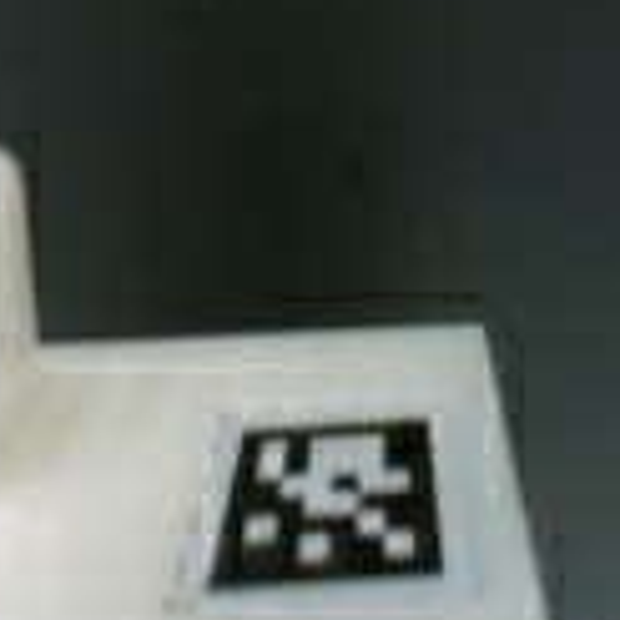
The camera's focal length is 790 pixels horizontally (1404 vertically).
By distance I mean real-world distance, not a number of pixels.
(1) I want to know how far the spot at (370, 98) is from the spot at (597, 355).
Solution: Close to 5.5 centimetres.
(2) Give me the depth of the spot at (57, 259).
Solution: Close to 16.6 centimetres.
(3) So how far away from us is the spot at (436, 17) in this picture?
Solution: It's about 15.1 centimetres away.
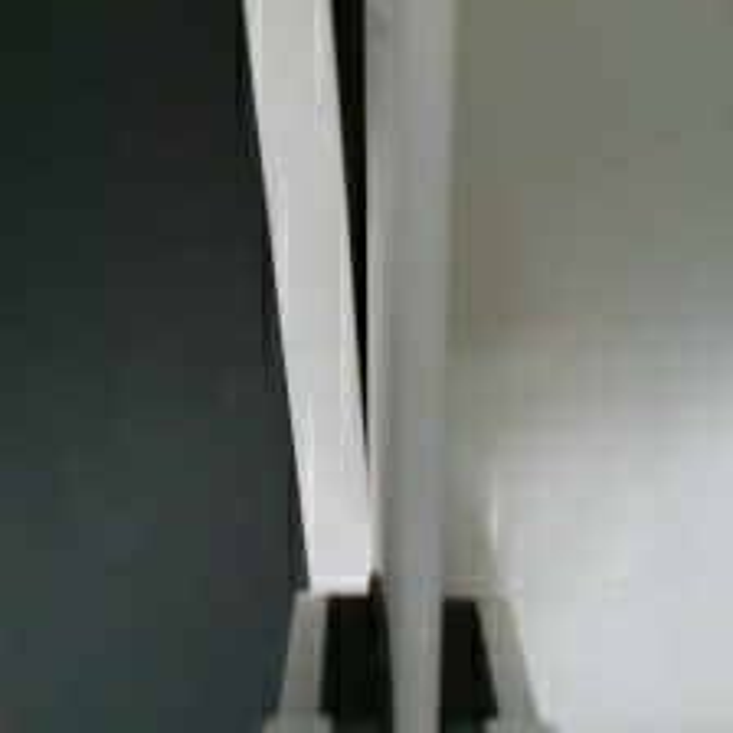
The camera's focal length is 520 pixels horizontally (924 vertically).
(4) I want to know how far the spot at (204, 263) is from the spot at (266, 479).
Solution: Close to 4.9 centimetres.
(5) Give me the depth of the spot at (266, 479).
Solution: Close to 18.8 centimetres.
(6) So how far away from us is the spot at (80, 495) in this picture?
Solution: It's about 18.6 centimetres away.
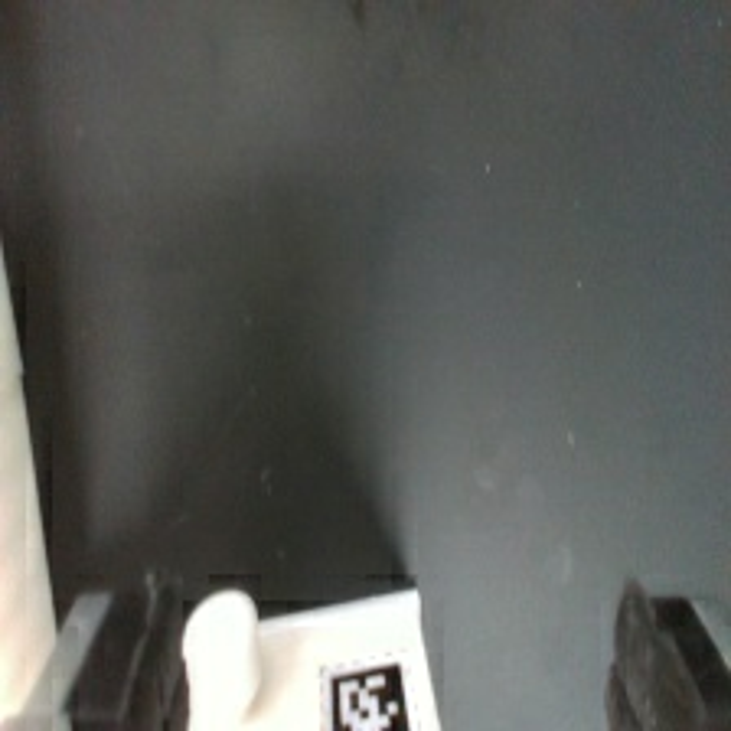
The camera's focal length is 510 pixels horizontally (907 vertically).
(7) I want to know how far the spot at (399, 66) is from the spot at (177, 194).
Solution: Close to 6.6 centimetres.
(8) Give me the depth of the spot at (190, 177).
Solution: Close to 14.6 centimetres.
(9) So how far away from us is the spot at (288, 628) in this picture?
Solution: It's about 16.4 centimetres away.
